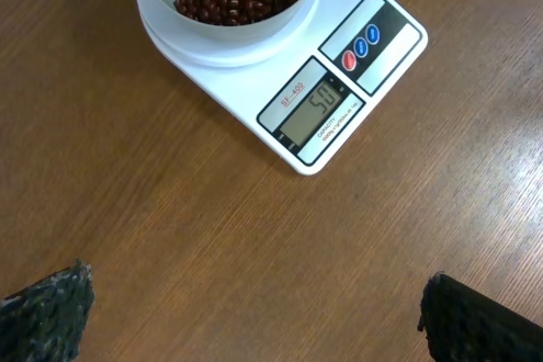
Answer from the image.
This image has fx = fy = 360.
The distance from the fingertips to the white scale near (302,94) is 20.1 centimetres.
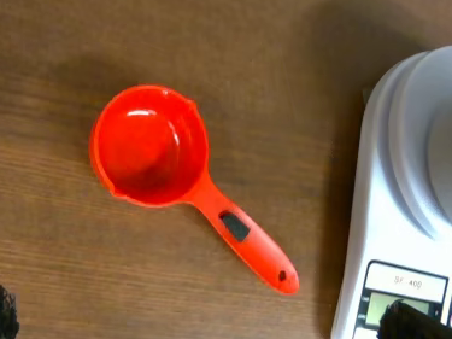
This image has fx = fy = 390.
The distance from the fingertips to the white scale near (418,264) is 20.8 centimetres.
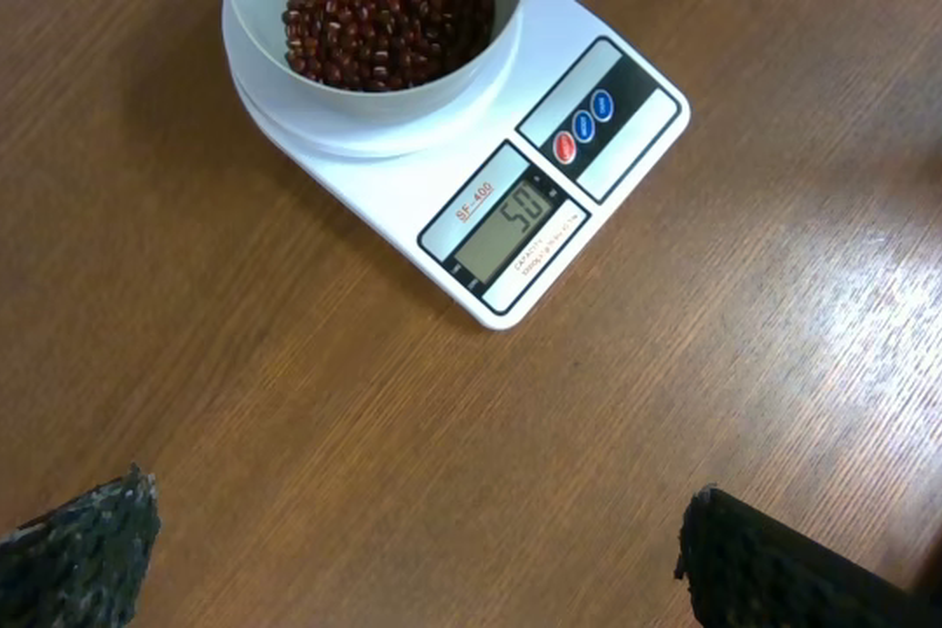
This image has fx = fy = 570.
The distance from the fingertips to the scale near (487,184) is 20.5 centimetres.
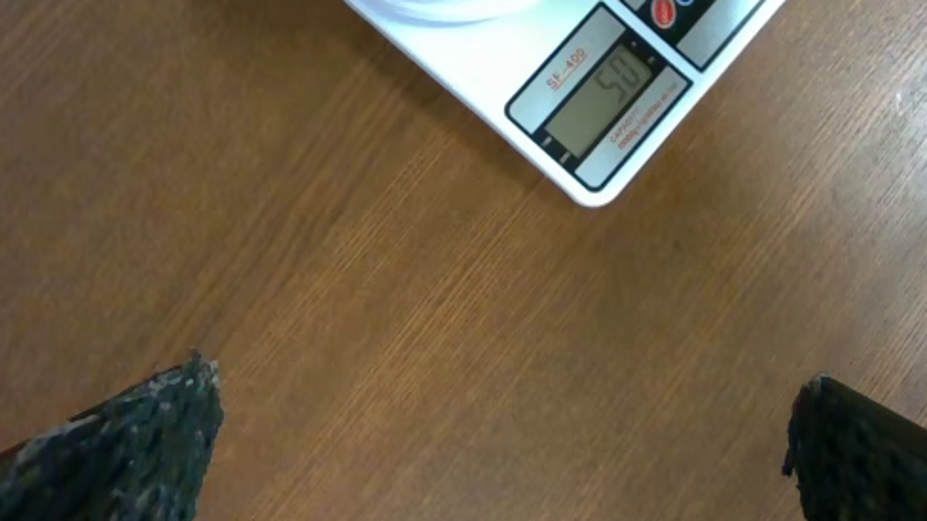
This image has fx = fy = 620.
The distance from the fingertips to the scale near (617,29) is 21.6 centimetres.
